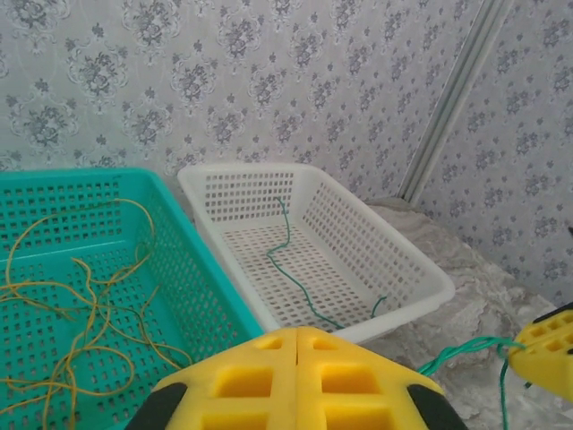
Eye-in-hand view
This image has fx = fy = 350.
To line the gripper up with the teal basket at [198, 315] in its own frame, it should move 101 millimeters to the left and 181 millimeters down.
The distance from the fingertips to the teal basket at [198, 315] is 299 millimeters.
